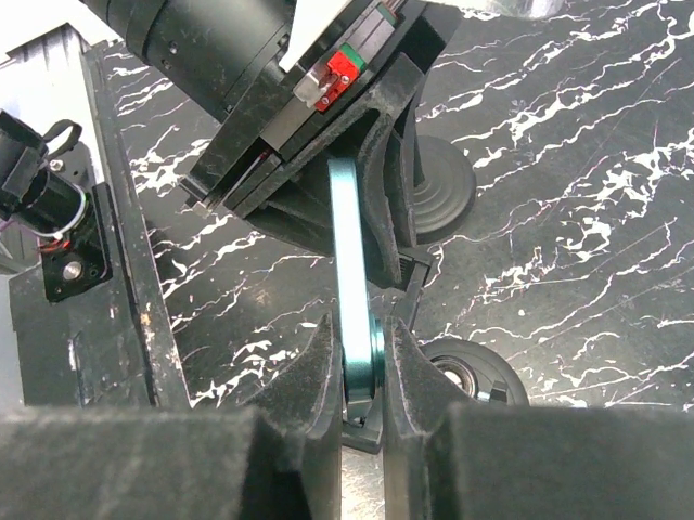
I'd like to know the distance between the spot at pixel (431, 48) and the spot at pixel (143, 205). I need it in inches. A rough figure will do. It comes to 18 inches.
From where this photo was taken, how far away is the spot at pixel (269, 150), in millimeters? 160 millimeters, roughly.
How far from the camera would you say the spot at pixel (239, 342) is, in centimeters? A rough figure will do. Roughly 43 centimeters.
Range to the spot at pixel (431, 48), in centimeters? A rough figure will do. I'd say 15 centimeters.
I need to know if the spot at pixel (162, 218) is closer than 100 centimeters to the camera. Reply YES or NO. YES
